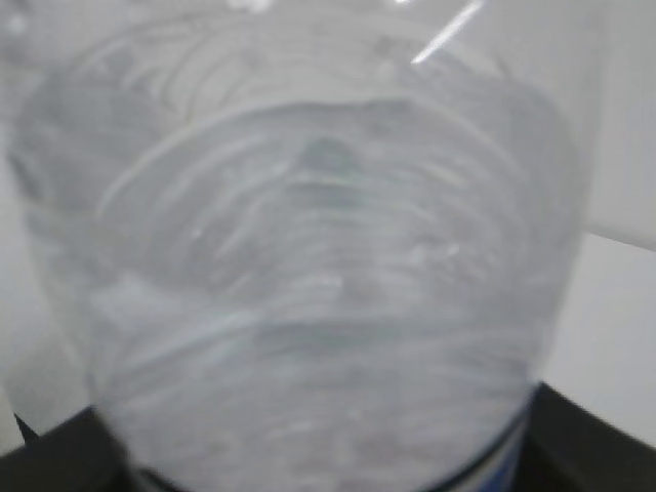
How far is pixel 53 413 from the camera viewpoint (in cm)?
28.8

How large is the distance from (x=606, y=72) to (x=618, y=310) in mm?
184

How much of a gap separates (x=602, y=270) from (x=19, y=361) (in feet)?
1.450

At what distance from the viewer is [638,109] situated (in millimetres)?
396

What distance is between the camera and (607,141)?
420mm

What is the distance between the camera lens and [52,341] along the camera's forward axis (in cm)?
32.4

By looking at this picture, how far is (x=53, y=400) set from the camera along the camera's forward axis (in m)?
0.293

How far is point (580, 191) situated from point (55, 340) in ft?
1.417

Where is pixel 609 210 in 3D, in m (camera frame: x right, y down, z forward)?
(0.252, -0.016, 0.458)

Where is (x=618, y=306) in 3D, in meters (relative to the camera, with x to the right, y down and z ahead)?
(0.227, 0.062, 0.400)

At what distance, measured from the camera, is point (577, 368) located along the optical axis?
35.0cm

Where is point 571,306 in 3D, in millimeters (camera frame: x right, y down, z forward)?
(188, 62, 395)

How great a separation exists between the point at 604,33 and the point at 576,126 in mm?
76

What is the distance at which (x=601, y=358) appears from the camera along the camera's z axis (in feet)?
1.178

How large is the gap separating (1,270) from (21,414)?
12.7cm

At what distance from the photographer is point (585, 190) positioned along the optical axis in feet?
1.484

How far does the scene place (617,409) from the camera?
12.87 inches
